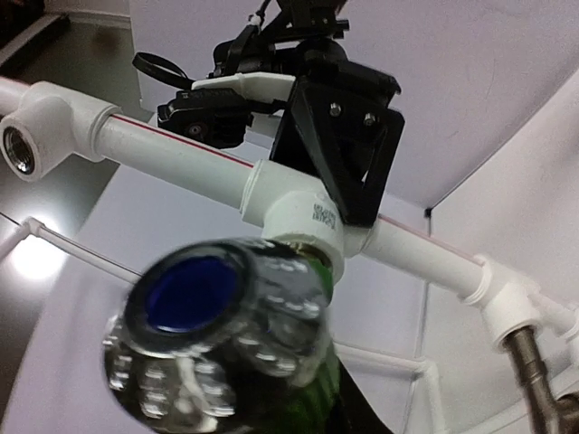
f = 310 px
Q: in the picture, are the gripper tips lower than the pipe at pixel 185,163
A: Yes.
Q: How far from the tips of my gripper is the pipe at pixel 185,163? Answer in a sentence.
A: The Euclidean distance from the gripper fingertips to the pipe at pixel 185,163 is 10.9 centimeters.
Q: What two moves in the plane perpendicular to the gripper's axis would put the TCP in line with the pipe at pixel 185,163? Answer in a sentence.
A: Aligning the claw with the pipe at pixel 185,163 in the gripper's frame takes 5.0 centimeters left and 4.4 centimeters up.
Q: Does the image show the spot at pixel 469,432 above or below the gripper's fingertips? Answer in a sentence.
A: The spot at pixel 469,432 appears below the gripper's fingertips in the image.
